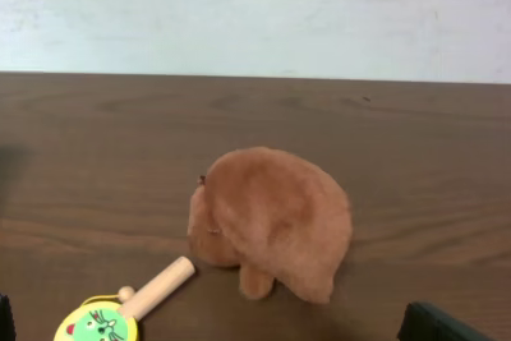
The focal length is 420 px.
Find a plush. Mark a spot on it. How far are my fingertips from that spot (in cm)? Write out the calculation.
Where the fingertips would meet: pixel (202, 330), depth ≈ 9.5 cm
Plush: pixel (271, 217), depth ≈ 24.5 cm
Ahead = object depth - fingertip depth = 24.5 - 9.5 = 15.0 cm
Right of the fingertips ≈ 4.1 cm
Down from the fingertips ≈ -1.2 cm
Total distance = √(ahead² + right² + down²) = √(15.0² + 4.1² + (-1.2)²) = 15.6 cm
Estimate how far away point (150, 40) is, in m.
0.568
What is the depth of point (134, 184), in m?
0.380
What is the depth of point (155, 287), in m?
0.267
